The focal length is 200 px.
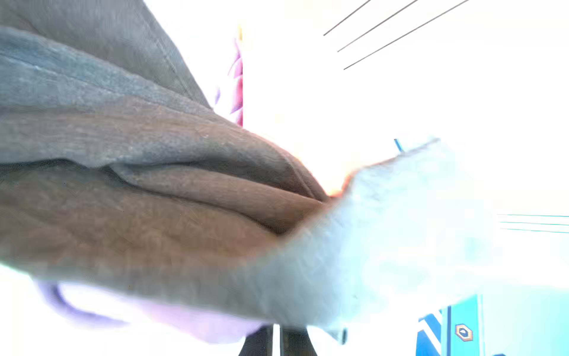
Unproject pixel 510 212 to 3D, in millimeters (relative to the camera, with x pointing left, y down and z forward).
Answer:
(-614, 94, 525)

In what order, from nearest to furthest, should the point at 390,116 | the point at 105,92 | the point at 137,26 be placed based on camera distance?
1. the point at 105,92
2. the point at 137,26
3. the point at 390,116

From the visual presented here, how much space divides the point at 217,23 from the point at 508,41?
0.416m

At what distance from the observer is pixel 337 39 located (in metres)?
0.371

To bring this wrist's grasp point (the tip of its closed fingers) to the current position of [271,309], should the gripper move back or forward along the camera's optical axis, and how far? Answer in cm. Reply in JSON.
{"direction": "back", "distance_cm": 2.1}

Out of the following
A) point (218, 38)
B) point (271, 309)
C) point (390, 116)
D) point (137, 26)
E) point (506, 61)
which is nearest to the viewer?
point (271, 309)

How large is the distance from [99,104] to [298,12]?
0.363 metres

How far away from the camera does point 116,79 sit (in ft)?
0.473

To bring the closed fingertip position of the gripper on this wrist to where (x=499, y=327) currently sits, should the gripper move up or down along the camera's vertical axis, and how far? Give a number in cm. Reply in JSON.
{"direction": "down", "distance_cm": 38.1}

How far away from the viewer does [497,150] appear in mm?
417

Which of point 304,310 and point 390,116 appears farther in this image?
point 390,116

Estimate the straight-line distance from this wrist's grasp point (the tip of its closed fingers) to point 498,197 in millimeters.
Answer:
692

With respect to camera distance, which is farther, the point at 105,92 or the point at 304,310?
the point at 105,92

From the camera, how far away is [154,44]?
0.706 ft

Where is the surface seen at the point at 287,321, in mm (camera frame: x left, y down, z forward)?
(-3, 47, 68)

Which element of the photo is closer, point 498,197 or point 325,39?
point 325,39

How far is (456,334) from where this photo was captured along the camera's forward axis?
2.123 ft

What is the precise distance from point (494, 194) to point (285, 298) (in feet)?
2.253

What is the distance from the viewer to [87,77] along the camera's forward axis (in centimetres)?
13.5

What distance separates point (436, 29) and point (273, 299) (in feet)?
1.390

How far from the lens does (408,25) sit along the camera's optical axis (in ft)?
1.039

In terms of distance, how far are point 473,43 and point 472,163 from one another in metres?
0.271

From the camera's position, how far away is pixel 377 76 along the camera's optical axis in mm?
397

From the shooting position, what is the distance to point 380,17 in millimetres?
322

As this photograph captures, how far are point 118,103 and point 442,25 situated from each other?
429 millimetres

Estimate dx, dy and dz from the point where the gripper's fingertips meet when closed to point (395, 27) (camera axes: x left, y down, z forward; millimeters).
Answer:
(-193, -275, 231)

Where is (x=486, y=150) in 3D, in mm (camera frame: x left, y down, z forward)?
(-448, -47, 426)
